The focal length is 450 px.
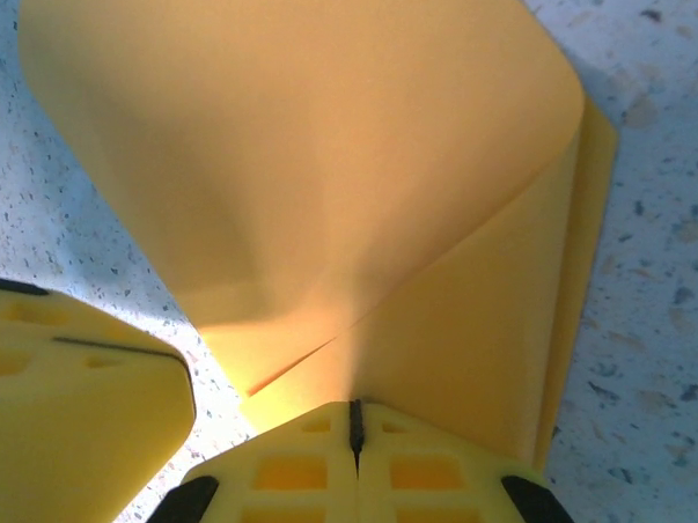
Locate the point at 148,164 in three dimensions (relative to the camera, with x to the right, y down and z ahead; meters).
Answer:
(-0.050, -0.024, 0.112)

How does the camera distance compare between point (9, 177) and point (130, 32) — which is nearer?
point (130, 32)

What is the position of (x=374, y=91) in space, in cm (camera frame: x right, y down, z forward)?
(0.4, -2.8, 7.5)

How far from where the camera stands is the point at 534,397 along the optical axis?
0.072 m

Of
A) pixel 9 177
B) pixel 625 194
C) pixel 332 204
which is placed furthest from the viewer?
pixel 9 177

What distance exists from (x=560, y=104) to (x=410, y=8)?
1.06 inches

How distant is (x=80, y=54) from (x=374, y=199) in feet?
0.305

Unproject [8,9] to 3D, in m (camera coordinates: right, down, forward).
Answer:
(-0.098, -0.073, 0.130)

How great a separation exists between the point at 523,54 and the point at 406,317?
0.149 ft

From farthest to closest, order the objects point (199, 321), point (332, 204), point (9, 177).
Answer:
point (9, 177) > point (199, 321) > point (332, 204)

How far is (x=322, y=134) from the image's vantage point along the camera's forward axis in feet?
0.271

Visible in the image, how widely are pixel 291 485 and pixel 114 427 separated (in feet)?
0.094

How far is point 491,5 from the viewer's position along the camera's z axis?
0.204 ft

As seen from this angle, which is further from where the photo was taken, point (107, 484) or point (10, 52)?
point (10, 52)

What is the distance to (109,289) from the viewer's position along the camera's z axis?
138 millimetres

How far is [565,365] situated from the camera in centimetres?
6.8

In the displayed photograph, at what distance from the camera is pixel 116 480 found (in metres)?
0.070

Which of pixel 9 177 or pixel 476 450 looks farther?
pixel 9 177

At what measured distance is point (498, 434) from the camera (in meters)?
0.076

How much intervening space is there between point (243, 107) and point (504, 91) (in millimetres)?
51

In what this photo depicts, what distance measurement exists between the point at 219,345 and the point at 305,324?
3.1 cm

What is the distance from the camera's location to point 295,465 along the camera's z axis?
0.071 meters

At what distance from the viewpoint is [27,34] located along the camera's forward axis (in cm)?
12.8
